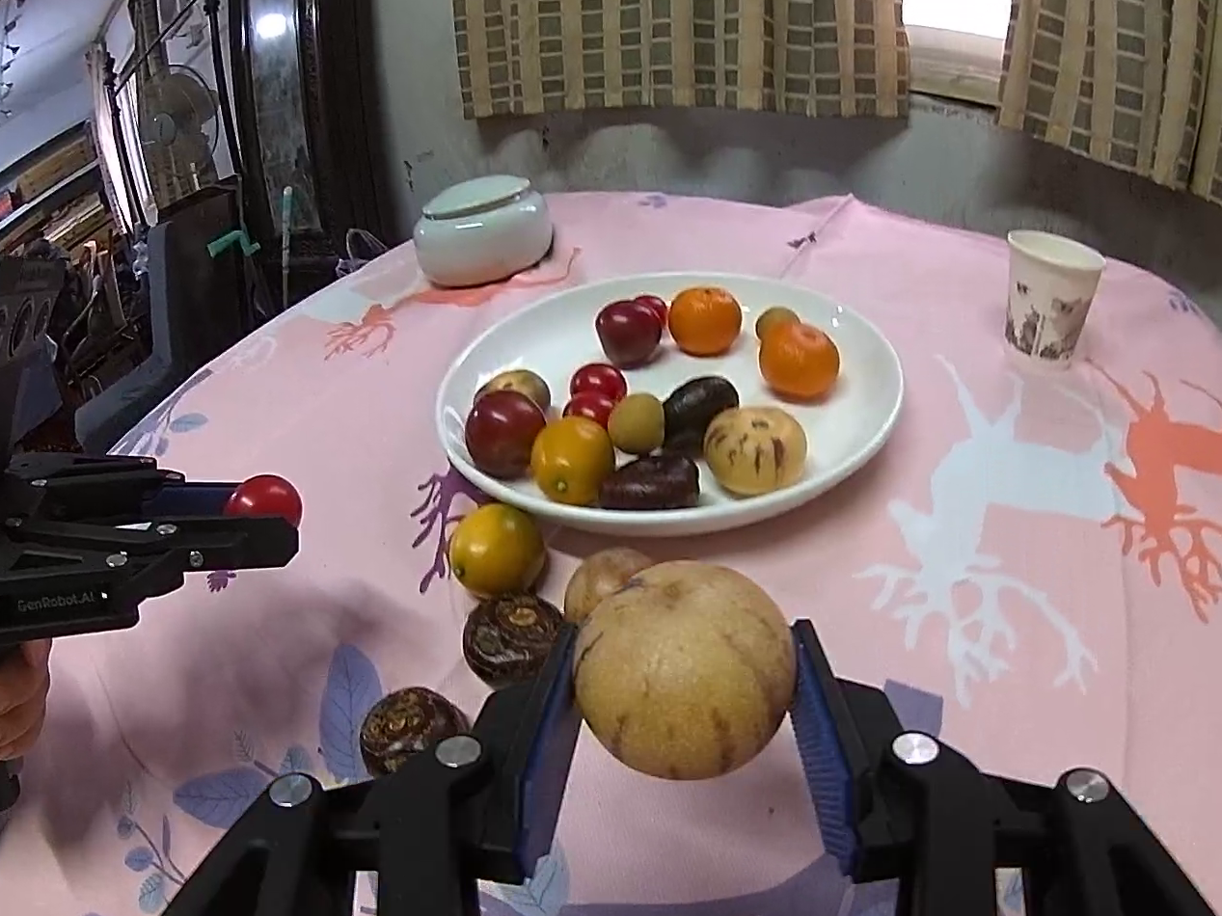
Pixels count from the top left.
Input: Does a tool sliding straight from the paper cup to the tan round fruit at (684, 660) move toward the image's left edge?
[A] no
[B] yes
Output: B
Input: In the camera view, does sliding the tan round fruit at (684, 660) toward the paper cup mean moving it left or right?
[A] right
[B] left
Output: A
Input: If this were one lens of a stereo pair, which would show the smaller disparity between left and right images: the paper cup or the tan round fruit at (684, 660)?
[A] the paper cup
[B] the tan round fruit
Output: A
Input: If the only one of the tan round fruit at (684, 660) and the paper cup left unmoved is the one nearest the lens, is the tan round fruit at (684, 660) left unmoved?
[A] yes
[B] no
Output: A
